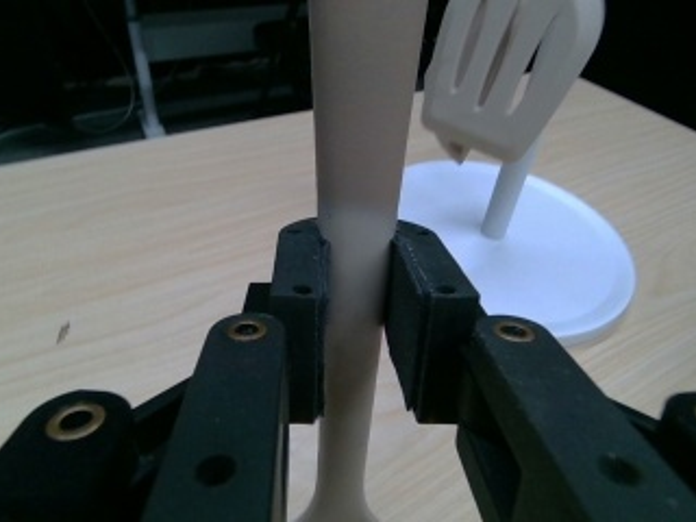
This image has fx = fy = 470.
[request] which is nearer, the handle at (355,218) or the spot at pixel (555,103)
[reply] handle at (355,218)
[request] which is nearer, the spot at pixel (40,216) or the spot at pixel (301,460)
[reply] spot at pixel (301,460)
[request] which is nearer, the spot at pixel (196,353) or the spot at pixel (544,203)
[reply] spot at pixel (196,353)
